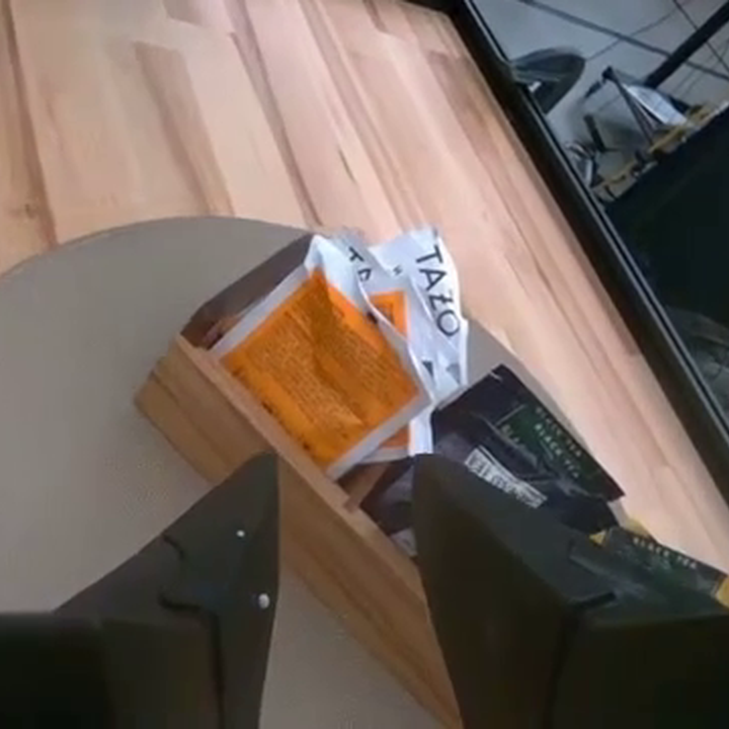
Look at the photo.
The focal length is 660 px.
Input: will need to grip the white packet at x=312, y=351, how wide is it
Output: About 64 millimeters, judging by the image.
